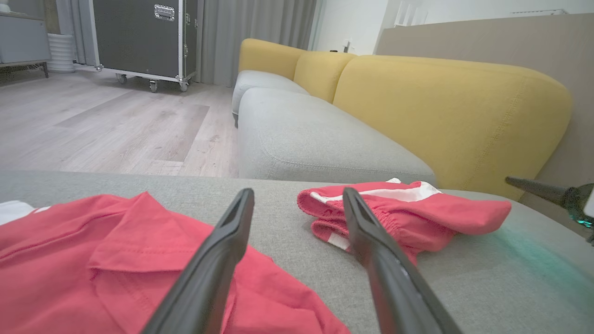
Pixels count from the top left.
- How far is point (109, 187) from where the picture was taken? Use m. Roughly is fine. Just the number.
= 0.26
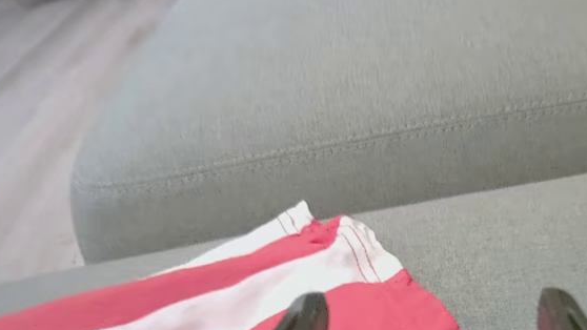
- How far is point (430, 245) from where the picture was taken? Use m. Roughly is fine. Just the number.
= 0.23
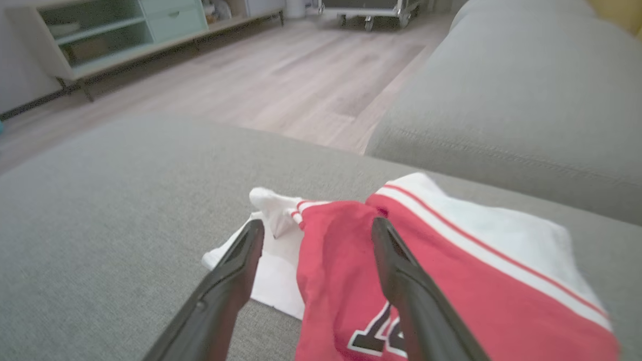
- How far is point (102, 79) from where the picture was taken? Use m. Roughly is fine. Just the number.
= 1.87
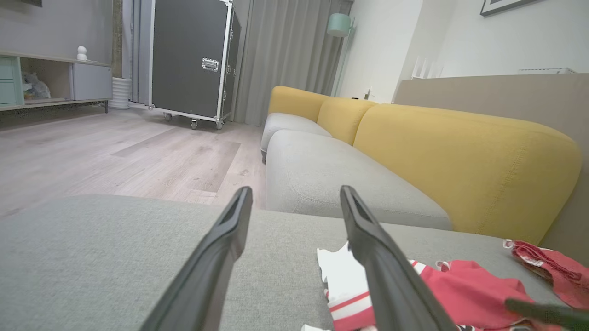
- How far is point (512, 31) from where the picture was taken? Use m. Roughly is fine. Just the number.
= 1.18
